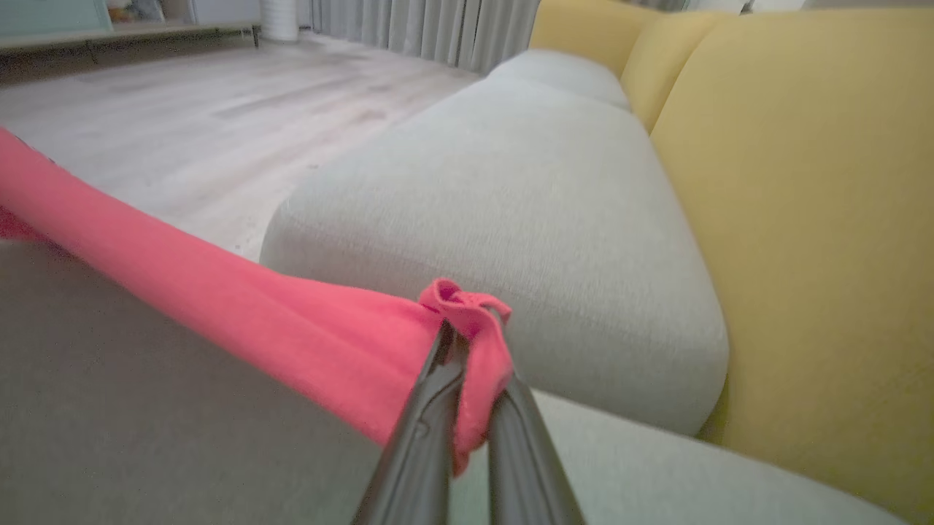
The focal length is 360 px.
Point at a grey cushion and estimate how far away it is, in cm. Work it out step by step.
Position in the image: (507, 197)
Endpoints: (360, 149), (720, 311)
Size in the image = √((720 − 360)² + (311 − 149)²) = 395 px
Real size ≈ 50.1 cm
Distance = focal length × real size ÷ size in the image = 360 × 50.1 ÷ 395 = 45.7 cm
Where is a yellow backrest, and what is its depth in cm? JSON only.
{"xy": [792, 133], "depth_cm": 44.0}
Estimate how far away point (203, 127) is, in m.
1.274
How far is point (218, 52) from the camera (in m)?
2.084
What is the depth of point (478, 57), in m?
2.922
